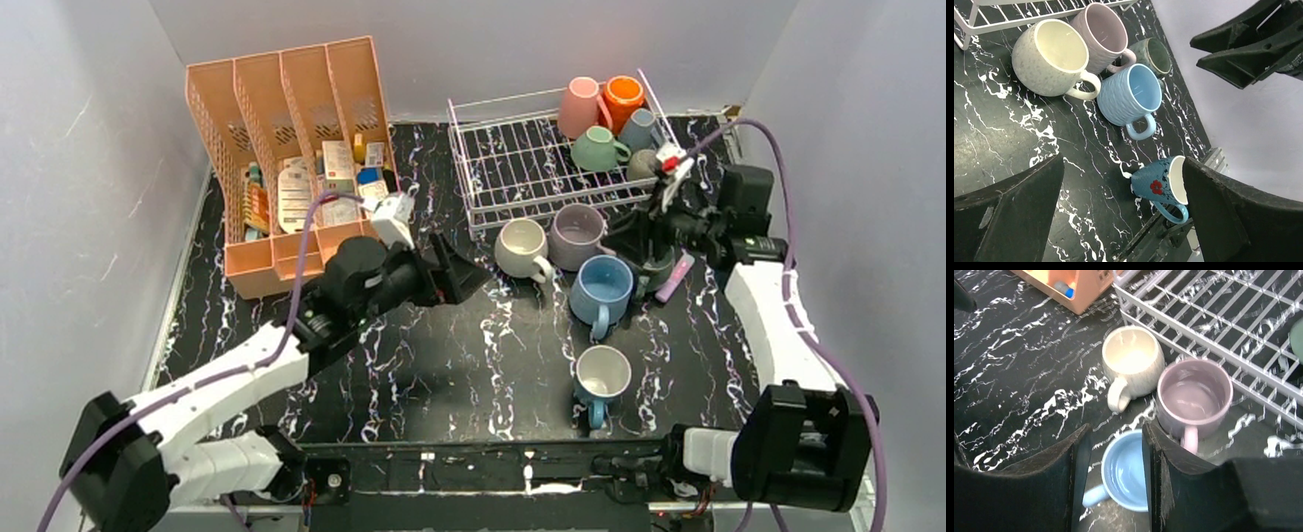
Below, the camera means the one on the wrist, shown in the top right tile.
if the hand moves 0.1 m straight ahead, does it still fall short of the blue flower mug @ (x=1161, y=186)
No.
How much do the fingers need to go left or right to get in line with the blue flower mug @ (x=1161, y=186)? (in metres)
right: 0.061
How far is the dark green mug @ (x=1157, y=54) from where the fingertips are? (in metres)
0.358
